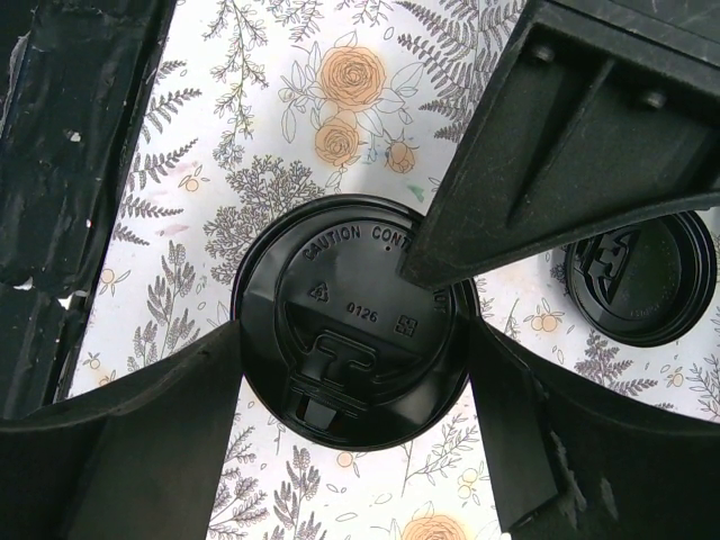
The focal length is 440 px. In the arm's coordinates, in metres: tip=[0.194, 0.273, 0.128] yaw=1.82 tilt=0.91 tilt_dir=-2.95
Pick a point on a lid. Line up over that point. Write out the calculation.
Lid: at (356, 351)
Going straight down, the gripper lands at: (356, 331)
Error right in the picture ≈ -0.001 m
Error up in the picture ≈ -0.006 m
Picture right, in the arm's axes = (cos(yaw), sin(yaw)) = (cos(1.82), sin(1.82)) = (-0.247, 0.969)
Picture up, in the arm's axes = (-sin(yaw), cos(yaw)) = (-0.969, -0.247)
Move = error right · picture right + error up · picture up = -0.001 · (-0.247, 0.969) + (-0.006) · (-0.969, -0.247) = (0.006, 0.001) m
Target = tip + move = (0.194, 0.273) + (0.006, 0.001) = (0.200, 0.274) m
Distance to move = √(0.006² + 0.001²) = 0.006 m
Lined up before the move (within 0.02 m)? 0.006 < 0.02, so yes
